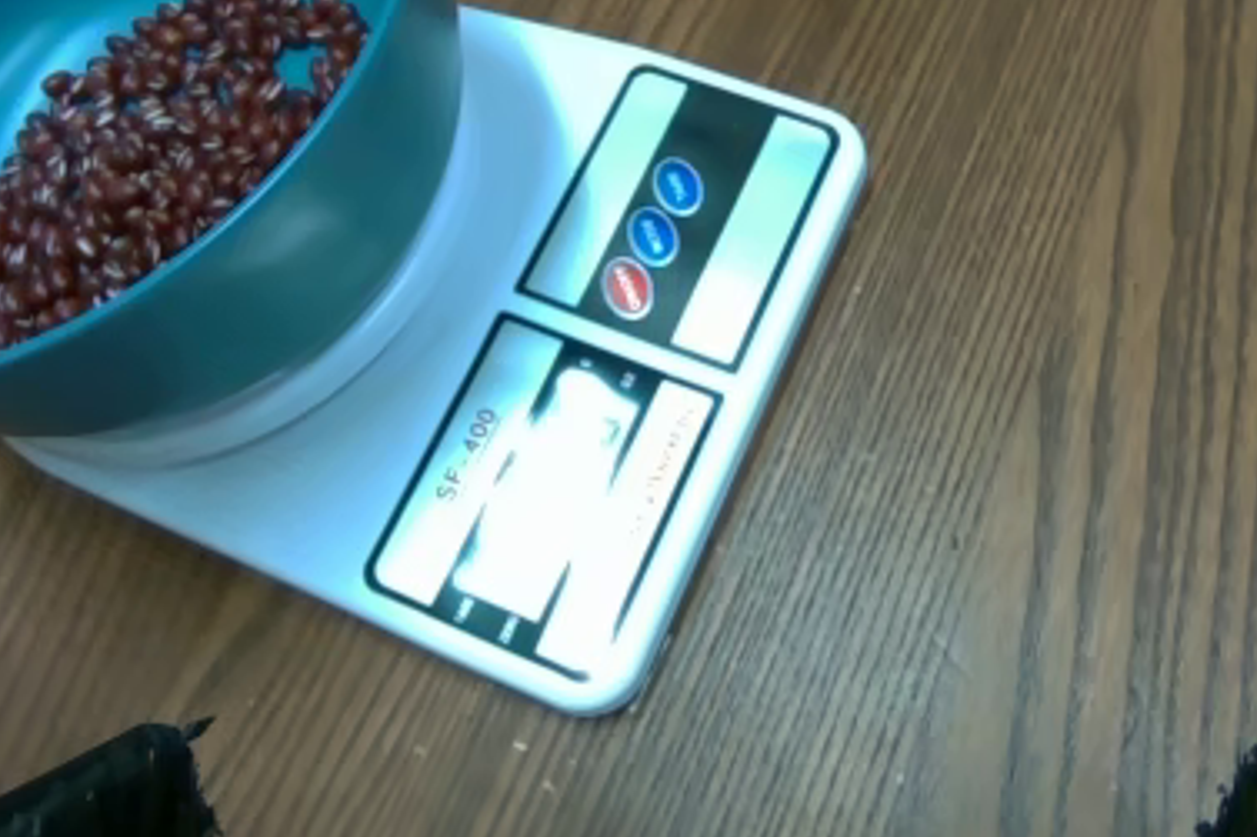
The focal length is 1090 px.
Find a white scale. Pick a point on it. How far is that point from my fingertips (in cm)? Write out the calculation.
Where the fingertips would meet: pixel (726, 790), depth: about 9.5 cm
White scale: pixel (471, 475), depth: about 23.6 cm
Ahead = object depth - fingertip depth = 23.6 - 9.5 = 14.1 cm
Right of the fingertips: about -5.7 cm
Down from the fingertips: about -1.9 cm
Total distance = sqrt(ahead^2 + right^2 + down^2) = sqrt(14.1^2 + (-5.7)^2 + (-1.9)^2) = 15.3 cm
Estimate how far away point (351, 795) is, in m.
0.234
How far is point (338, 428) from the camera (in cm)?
24.3
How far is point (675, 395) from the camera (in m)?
0.240
